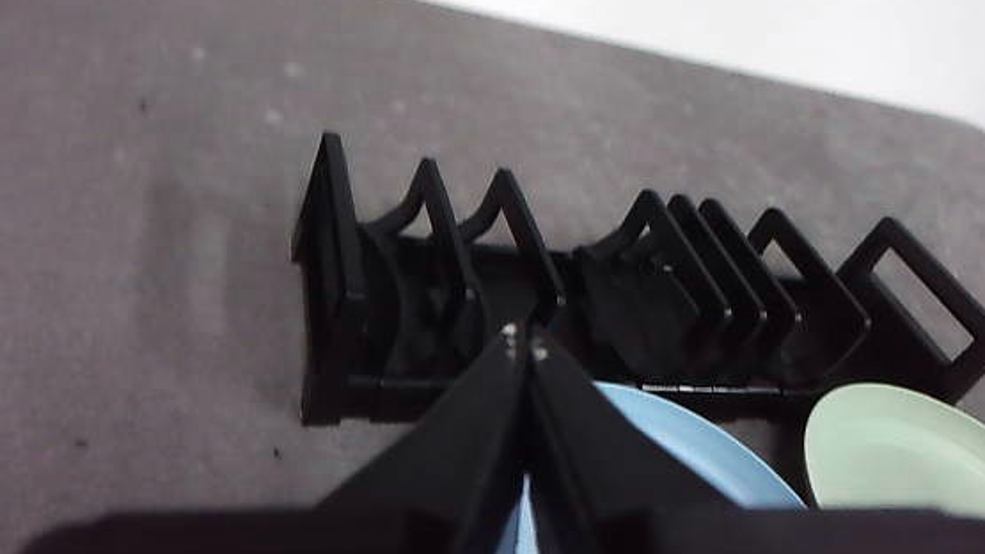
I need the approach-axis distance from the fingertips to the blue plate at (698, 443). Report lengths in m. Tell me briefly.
0.23 meters along the approach axis.
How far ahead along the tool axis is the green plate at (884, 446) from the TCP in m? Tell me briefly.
0.28 meters or so.
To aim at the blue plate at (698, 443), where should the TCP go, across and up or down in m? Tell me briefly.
About 0.09 meters right and 0.19 meters down.
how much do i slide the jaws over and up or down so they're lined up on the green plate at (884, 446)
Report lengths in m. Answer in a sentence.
Move 0.21 meters right and 0.23 meters down.
